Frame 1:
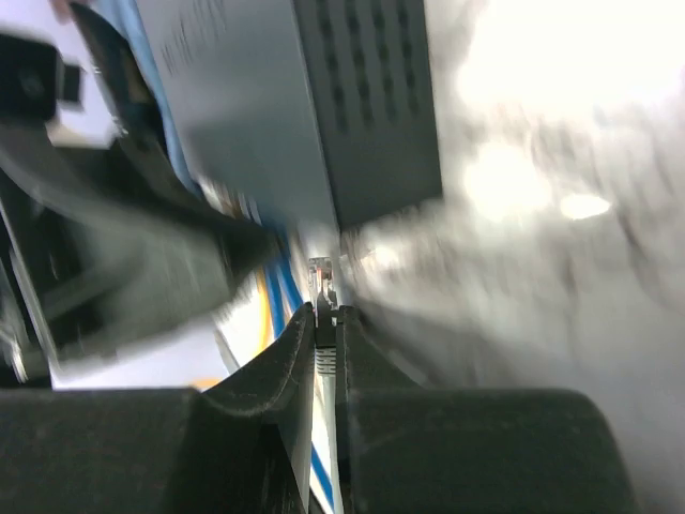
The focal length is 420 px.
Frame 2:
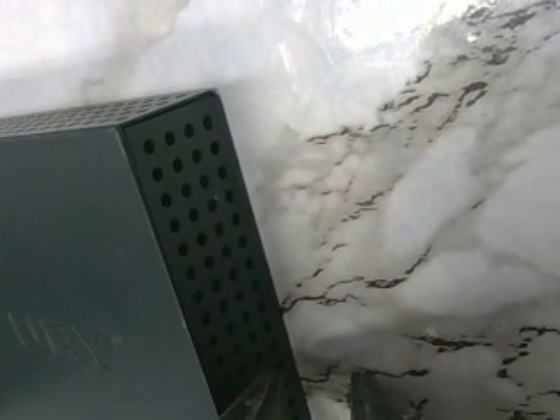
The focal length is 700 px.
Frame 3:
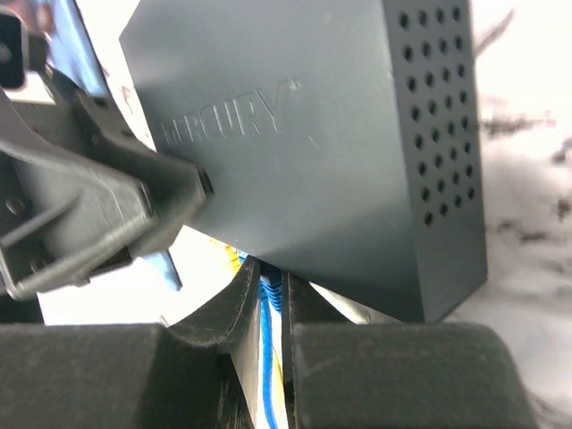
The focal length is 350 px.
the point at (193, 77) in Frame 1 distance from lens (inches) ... 5.4
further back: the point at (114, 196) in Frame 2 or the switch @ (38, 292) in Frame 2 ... switch @ (38, 292) in Frame 2
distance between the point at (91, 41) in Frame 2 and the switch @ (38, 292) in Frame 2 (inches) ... 2.3
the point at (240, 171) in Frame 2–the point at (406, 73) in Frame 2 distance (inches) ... 1.8
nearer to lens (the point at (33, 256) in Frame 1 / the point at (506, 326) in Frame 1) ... point at (506, 326) in Frame 1
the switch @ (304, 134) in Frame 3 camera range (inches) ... 3.2
